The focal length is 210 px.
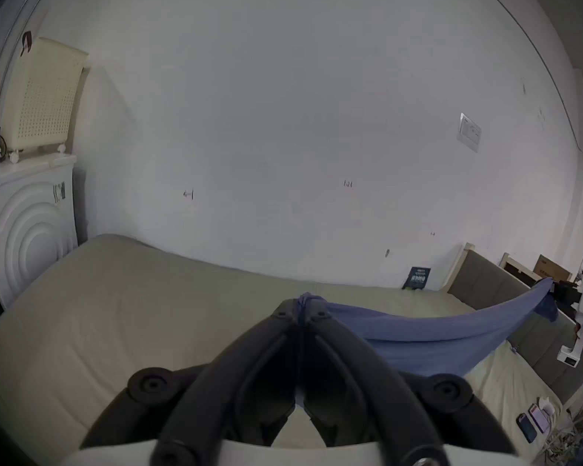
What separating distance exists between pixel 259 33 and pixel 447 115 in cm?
97.6

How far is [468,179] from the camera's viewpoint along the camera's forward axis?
2.956 feet

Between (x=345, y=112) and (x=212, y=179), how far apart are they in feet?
1.96

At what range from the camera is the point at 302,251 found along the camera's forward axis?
3.090ft

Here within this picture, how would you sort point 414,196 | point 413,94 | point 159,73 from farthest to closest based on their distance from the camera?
point 414,196
point 413,94
point 159,73

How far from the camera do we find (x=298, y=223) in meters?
0.89

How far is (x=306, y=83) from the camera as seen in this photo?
0.67 metres

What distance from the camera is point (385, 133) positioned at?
774 millimetres

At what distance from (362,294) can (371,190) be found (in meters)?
0.49

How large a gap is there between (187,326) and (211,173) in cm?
56.3

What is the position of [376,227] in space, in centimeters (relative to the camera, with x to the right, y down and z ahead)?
(40.2, -2.0, 94.2)

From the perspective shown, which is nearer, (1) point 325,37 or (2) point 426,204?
(1) point 325,37

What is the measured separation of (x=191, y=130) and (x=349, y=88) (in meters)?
0.66

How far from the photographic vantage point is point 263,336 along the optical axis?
0.266 feet

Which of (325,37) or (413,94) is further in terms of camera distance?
(413,94)

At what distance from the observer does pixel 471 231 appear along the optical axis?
1.04 m

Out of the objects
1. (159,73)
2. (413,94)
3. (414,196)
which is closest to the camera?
(159,73)

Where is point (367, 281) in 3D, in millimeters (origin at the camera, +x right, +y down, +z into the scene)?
(403, 262, 1055)

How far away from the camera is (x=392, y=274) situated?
1.06 metres

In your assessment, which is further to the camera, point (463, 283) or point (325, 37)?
point (463, 283)

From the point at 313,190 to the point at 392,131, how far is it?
443 mm

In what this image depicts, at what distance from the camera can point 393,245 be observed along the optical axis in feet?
3.25

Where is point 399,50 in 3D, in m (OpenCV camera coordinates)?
(0.482, -0.820, 0.618)
